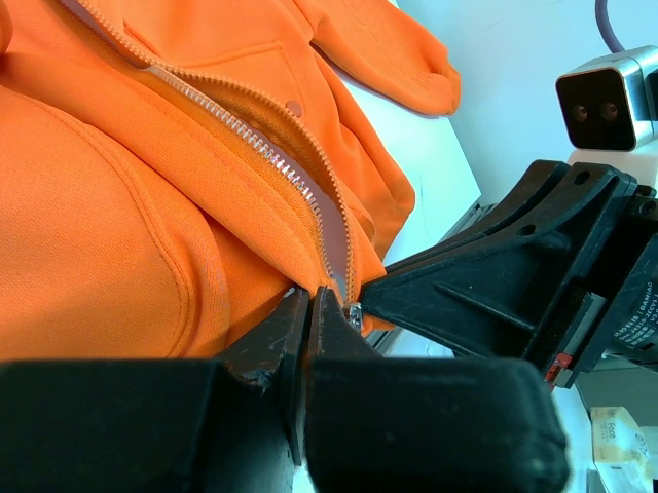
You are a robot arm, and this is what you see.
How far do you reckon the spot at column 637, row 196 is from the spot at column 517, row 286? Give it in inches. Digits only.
2.4

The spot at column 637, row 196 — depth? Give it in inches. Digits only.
6.6

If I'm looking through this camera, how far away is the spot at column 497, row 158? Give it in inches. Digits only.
28.4

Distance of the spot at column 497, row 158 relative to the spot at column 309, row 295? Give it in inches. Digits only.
27.1

